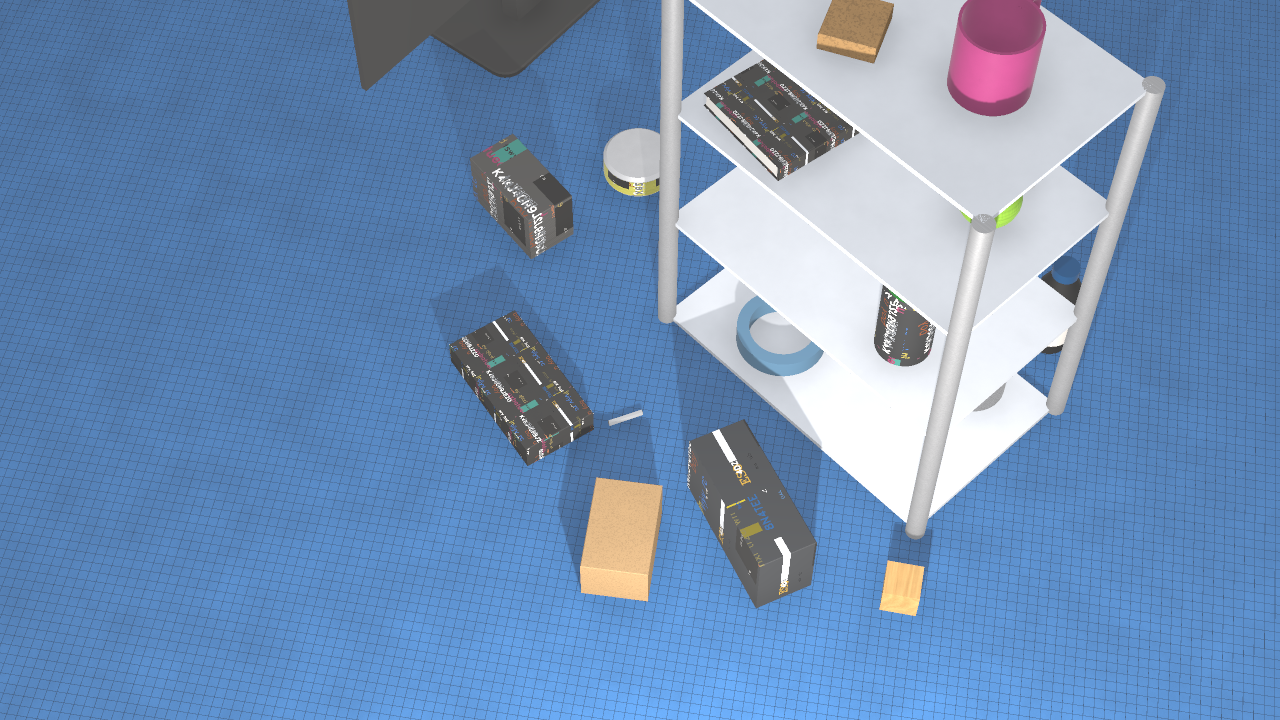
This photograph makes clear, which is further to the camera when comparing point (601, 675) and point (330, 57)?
point (330, 57)

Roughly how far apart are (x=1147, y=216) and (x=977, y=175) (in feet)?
2.417

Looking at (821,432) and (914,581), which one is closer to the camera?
(914,581)

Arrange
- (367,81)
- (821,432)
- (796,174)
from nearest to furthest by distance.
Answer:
(796,174), (821,432), (367,81)

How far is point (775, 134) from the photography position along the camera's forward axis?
6.853 ft

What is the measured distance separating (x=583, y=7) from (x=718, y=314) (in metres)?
0.508

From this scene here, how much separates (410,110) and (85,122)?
40.4 cm

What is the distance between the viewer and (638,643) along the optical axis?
2.204 metres

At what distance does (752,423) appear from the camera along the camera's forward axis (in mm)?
2356

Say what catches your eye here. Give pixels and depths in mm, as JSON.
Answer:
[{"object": "can", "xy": [633, 162], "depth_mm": 2521}]

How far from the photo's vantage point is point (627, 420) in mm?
2359

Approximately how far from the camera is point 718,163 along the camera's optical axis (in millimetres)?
2566

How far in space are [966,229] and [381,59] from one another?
2.696 ft

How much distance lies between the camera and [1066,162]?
256.7cm

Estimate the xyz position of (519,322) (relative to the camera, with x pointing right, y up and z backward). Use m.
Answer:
(-0.138, 0.043, -2.390)

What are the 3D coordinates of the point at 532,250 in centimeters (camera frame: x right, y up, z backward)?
(-12.7, 12.9, -247.1)

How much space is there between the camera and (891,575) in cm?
220.5

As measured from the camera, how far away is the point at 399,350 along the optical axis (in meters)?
2.412
